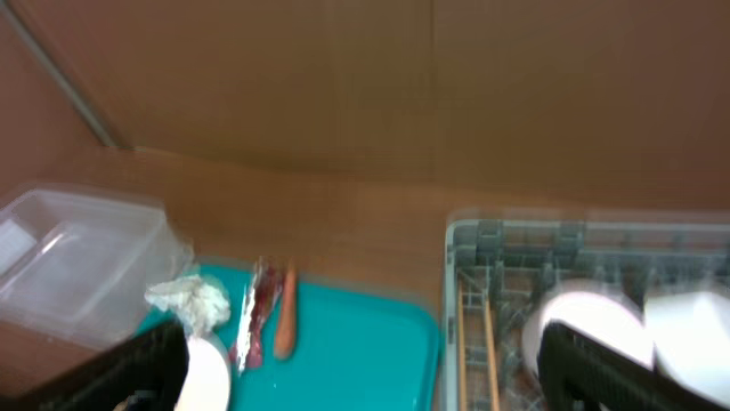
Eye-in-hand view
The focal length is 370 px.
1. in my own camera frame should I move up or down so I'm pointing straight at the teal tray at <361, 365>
Down.
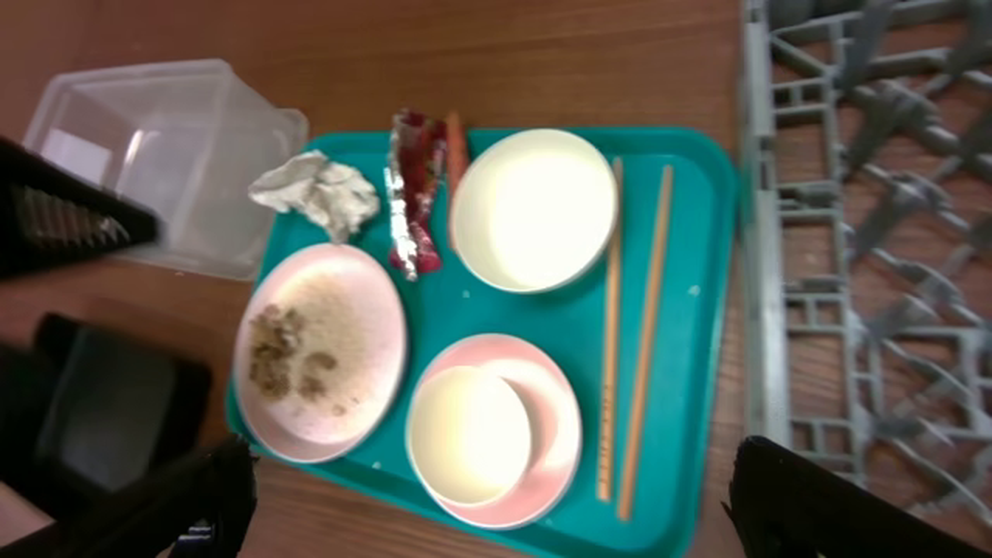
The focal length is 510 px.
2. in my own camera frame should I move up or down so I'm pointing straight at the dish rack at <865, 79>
Up.
